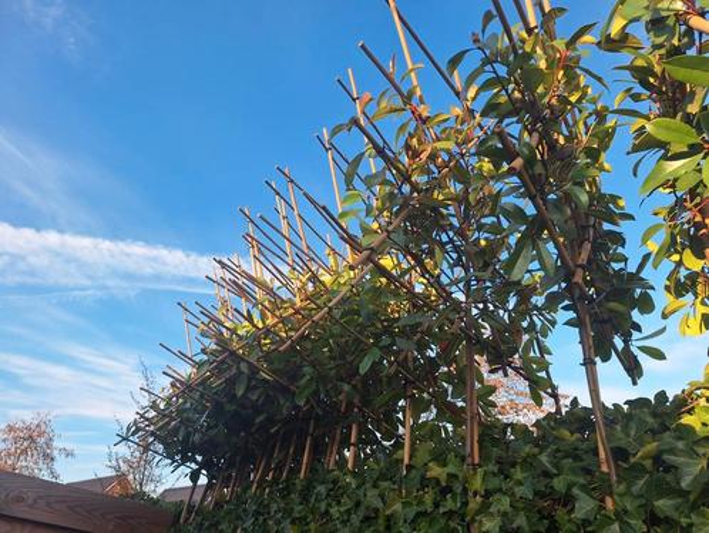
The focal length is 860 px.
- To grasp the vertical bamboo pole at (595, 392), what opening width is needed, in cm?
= 2.9
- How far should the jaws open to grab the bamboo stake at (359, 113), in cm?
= 1.7
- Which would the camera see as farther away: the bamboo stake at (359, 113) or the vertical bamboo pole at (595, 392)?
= bamboo stake
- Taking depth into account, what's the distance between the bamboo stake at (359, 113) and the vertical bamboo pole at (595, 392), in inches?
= 51.6
